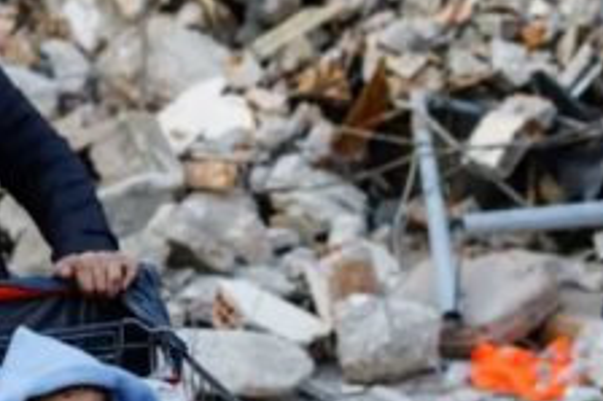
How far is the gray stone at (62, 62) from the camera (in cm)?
960.9
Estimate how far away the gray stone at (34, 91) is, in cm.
911.7
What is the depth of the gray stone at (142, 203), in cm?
785.5
